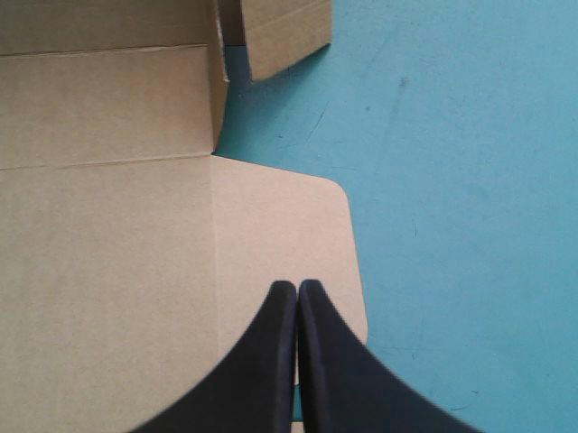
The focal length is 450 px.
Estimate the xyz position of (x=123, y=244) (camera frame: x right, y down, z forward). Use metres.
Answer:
(-0.114, 0.034, 0.311)

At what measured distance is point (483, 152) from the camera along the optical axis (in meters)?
0.34

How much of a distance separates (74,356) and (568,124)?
391 mm

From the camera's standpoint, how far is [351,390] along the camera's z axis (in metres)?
0.07

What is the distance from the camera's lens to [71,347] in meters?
0.29

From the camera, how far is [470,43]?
0.37 metres

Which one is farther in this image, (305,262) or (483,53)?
(483,53)

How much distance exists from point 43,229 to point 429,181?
27.8 cm

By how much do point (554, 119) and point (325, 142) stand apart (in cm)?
17.9

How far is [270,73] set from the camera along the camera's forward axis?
1.029ft

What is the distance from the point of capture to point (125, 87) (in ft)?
1.17

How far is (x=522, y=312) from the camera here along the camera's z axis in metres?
0.30

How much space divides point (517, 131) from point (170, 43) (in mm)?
283

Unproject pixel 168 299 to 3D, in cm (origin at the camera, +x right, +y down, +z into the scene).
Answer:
(-8.0, 7.0, 29.9)

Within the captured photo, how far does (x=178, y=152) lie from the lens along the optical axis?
1.106 ft

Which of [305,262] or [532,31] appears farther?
[532,31]

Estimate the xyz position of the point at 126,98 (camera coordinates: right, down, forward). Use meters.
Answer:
(-0.126, -0.076, 0.352)

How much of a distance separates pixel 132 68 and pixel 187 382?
9.54 inches

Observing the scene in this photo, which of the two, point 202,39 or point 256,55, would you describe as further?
point 202,39

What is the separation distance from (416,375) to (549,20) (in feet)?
1.02

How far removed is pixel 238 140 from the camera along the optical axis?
34.3 cm
